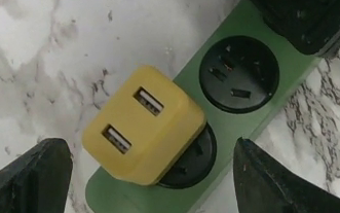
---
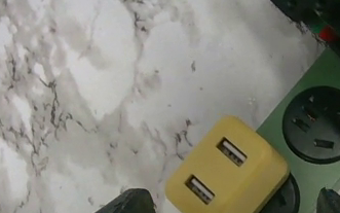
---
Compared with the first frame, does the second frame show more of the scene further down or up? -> up
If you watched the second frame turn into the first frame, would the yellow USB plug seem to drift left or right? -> left
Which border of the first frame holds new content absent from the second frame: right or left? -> right
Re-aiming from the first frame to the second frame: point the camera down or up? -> up
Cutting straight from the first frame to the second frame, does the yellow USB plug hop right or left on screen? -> right
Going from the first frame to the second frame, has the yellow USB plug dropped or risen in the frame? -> dropped
